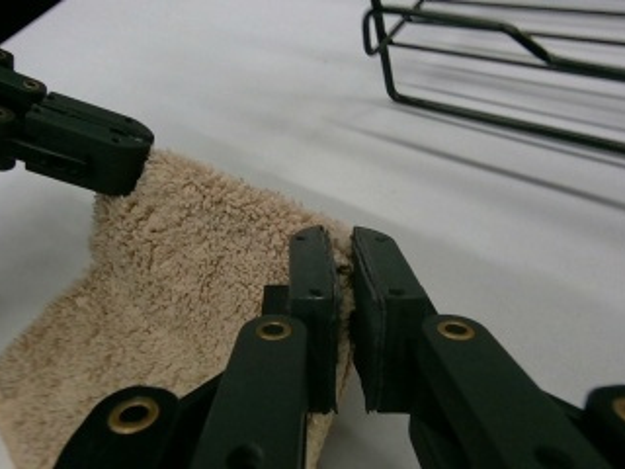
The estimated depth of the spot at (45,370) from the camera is 17.3 cm.
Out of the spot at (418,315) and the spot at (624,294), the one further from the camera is the spot at (624,294).
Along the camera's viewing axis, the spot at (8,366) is 18.2 cm out.
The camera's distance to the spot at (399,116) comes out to 21.2 cm.
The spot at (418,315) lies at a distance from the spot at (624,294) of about 10.2 cm.
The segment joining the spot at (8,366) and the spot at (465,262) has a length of 19.7 cm.
